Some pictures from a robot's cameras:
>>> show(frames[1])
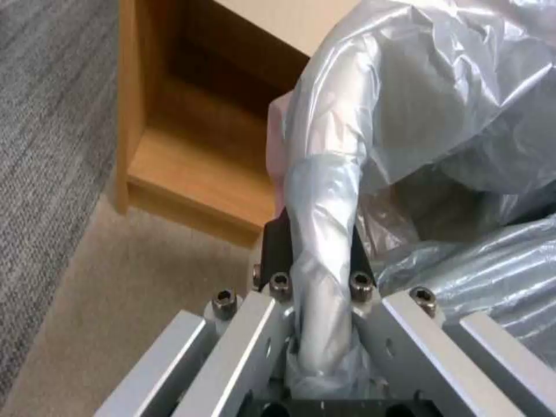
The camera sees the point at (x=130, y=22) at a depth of 25.6 centimeters.
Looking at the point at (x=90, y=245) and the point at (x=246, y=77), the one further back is the point at (x=246, y=77).
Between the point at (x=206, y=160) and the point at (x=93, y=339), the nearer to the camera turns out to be the point at (x=93, y=339).
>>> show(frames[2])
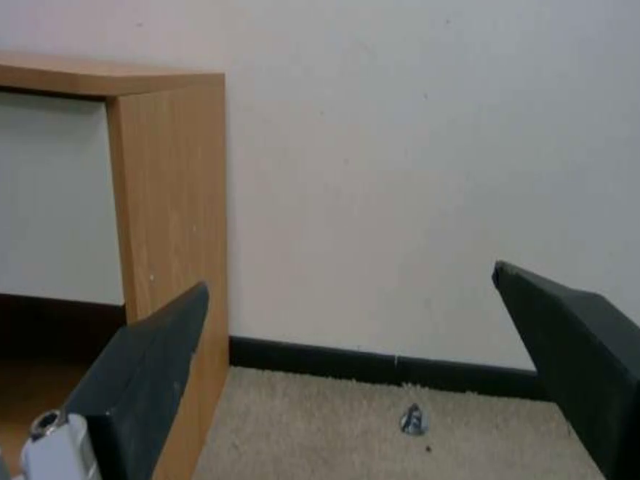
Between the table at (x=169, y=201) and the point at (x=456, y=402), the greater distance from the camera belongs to the point at (x=456, y=402).
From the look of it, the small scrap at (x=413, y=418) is 70.6 centimeters from the camera.
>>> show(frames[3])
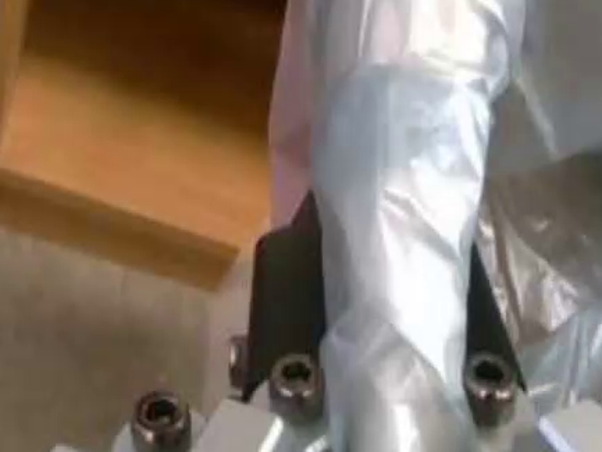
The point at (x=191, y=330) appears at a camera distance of 50.0 centimeters.
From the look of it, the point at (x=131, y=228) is 46.9 centimeters from the camera.
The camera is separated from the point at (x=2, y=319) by 44.2 centimeters.
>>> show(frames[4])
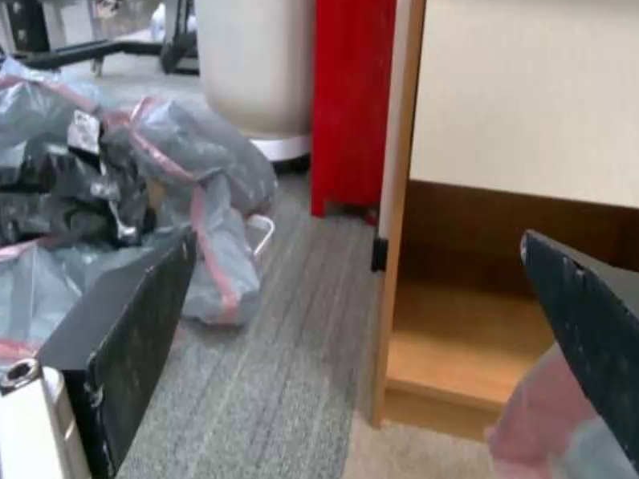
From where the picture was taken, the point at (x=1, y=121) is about 85.3 centimeters away.
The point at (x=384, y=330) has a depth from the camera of 48.5 centimeters.
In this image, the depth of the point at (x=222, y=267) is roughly 62.7 centimeters.
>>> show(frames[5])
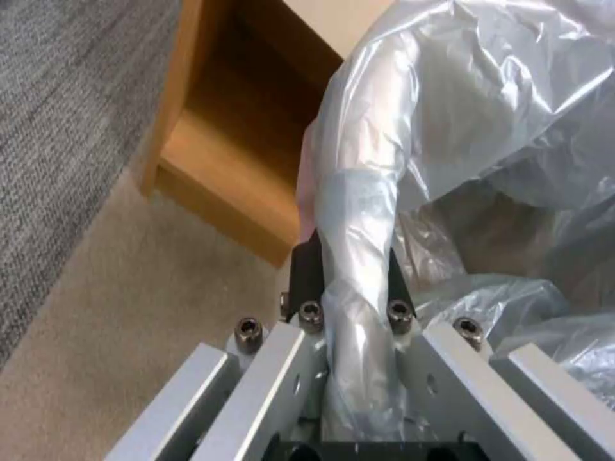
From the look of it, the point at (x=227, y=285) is 43.5 centimeters from the camera.
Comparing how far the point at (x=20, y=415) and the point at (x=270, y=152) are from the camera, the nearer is the point at (x=20, y=415).
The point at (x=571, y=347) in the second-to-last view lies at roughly 9.9 centimeters from the camera.
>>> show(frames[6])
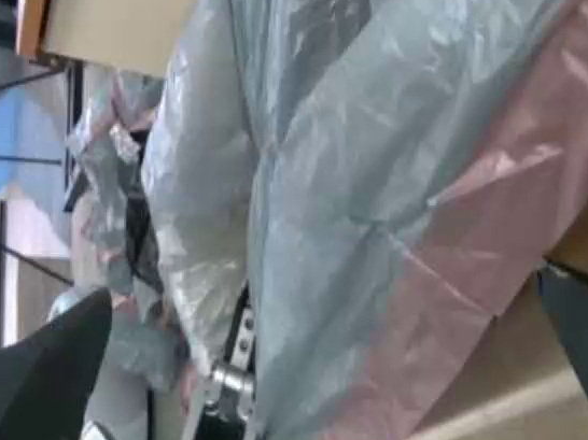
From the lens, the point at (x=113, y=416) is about 131.7 centimeters away.
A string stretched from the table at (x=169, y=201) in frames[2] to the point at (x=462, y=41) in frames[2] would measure 53.0 centimeters.
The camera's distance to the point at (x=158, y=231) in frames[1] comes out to 42.5 centimeters.
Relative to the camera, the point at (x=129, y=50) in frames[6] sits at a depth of 46.2 centimeters.
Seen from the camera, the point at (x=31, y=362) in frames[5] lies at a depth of 29.8 centimeters.
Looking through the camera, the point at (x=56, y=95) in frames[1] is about 46.0 centimeters away.
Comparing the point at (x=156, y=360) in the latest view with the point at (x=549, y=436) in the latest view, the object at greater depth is the point at (x=156, y=360) in the latest view.
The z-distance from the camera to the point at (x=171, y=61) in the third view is 50.8 centimeters.
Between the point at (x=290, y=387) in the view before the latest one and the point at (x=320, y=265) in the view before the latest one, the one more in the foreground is the point at (x=290, y=387) in the view before the latest one.
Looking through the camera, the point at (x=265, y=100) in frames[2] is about 65.7 centimeters away.
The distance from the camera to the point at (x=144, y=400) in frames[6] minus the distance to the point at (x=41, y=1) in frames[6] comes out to 97.8 centimeters.
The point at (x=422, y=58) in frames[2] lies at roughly 63.4 centimeters from the camera.
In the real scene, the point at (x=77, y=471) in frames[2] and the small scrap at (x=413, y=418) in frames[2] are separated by 72.1 centimeters, point to point.
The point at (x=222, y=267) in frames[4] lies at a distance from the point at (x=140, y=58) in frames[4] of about 206.4 centimeters.
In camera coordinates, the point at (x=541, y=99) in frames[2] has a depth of 65.0 centimeters.
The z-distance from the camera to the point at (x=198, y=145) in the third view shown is 48.5 centimeters.
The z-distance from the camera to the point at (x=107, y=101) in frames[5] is 43.7 centimeters.
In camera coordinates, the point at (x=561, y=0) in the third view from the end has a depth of 31.1 centimeters.
